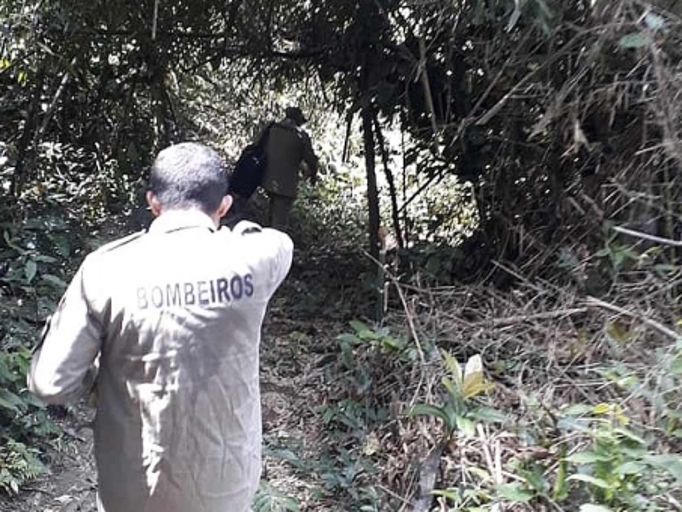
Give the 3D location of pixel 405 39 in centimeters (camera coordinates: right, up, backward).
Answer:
(46, 155, -622)

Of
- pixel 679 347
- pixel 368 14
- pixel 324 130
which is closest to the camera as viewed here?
pixel 679 347

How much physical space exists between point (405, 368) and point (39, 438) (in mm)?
1823

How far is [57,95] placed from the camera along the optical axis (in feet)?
24.4

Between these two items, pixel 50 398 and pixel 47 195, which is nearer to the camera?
pixel 50 398

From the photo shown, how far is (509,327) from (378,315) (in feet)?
3.84

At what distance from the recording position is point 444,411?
12.0ft

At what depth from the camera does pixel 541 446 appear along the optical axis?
3.37m

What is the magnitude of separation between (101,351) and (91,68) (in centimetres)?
614

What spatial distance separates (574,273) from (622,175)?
574 millimetres

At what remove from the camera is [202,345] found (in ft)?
6.67

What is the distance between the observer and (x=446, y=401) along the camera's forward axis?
381cm

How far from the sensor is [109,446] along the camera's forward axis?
2.11 m

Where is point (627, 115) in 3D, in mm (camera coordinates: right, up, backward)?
(1547, 762, -4721)

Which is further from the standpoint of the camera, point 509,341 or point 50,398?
point 509,341

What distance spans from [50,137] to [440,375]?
18.0ft

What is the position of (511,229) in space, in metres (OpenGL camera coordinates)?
(1.06, 0.16, -5.43)

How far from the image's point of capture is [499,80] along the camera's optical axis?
5034 mm

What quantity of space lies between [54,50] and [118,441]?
5343mm

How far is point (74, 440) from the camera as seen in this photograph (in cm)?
426

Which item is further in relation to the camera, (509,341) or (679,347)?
(509,341)

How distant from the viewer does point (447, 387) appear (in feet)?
12.1

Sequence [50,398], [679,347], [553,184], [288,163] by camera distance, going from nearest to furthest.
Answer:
[50,398]
[679,347]
[553,184]
[288,163]
